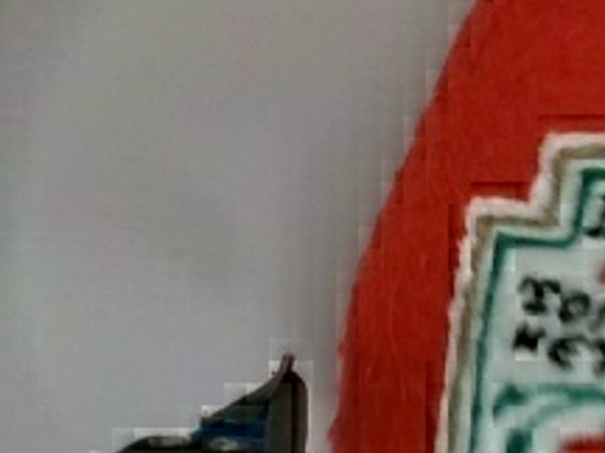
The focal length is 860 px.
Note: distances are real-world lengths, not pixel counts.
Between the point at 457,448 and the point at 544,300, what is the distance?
0.112 feet

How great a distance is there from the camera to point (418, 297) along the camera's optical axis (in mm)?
173

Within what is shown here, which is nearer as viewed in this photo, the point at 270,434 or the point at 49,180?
the point at 270,434

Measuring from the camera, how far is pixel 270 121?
207 millimetres

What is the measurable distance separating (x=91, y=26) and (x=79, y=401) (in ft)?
0.291

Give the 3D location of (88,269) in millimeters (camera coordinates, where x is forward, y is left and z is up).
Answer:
(207, 51, -10)

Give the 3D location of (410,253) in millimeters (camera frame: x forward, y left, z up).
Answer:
(175, -22, -5)

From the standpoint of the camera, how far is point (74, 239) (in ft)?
0.678

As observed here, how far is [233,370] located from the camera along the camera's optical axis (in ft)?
0.681

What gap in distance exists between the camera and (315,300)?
0.681 feet

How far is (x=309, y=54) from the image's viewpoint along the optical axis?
20.8 cm

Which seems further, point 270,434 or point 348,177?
point 348,177

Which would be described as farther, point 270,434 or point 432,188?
point 432,188

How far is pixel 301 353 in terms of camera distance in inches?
8.17

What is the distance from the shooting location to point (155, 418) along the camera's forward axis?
20.8 cm

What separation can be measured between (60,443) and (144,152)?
0.072m

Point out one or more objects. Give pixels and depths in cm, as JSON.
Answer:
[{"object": "ketchup", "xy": [572, 124], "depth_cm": 16.1}, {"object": "pale lilac-grey plate", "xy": [124, 194], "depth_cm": 20.7}]

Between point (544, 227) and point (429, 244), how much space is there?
2.3 centimetres
